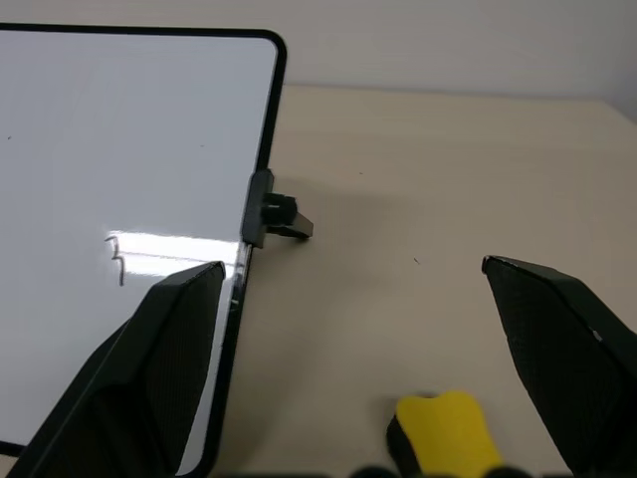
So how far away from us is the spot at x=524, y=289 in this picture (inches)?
3.4
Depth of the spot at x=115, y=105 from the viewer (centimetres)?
19.4
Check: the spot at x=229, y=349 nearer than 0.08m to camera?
nope
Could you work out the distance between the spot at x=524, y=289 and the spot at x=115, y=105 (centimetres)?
19.6
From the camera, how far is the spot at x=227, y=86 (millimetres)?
191
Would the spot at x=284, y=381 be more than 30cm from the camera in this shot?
nope
